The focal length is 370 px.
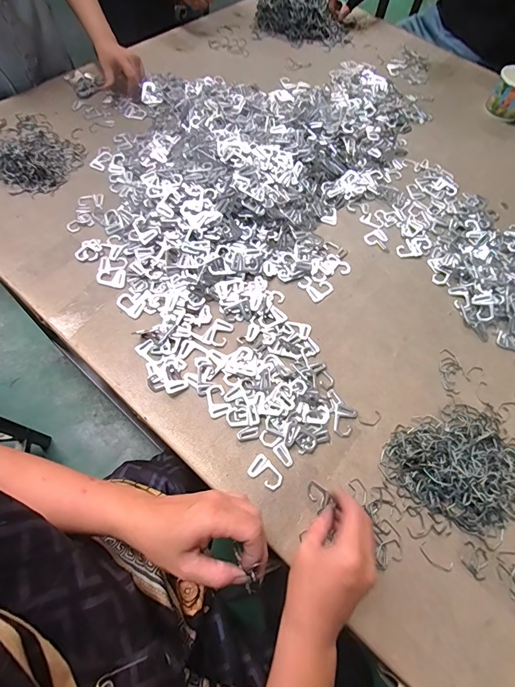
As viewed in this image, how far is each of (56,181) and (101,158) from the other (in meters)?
0.098

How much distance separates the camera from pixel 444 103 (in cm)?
91.6

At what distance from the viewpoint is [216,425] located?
0.479m

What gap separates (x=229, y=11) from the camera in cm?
105.8

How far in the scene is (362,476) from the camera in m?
0.462

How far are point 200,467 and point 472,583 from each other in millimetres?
340

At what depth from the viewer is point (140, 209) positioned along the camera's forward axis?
0.615 meters

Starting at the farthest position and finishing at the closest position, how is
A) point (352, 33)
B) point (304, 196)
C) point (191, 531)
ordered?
point (352, 33)
point (304, 196)
point (191, 531)

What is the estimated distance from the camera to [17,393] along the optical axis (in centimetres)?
133.1

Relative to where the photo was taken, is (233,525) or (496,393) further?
(496,393)

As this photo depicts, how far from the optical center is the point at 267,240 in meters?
0.616

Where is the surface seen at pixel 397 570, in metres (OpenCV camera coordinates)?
(0.159, 0.258, 0.418)

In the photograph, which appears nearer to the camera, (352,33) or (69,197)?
(69,197)

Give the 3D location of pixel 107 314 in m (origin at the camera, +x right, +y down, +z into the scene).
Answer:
(-0.224, -0.043, 0.548)

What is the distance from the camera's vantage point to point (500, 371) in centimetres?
54.8

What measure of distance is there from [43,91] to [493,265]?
0.982 m

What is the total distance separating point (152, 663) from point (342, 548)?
0.544 feet

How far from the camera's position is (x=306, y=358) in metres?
0.531

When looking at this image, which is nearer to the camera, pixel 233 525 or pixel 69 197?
pixel 233 525

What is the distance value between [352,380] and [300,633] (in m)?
0.306

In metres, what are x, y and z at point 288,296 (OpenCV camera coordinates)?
(0.050, -0.075, 0.587)

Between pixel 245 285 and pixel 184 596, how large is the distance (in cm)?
41.6

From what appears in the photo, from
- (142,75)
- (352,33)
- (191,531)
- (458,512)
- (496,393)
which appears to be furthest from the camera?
(352,33)
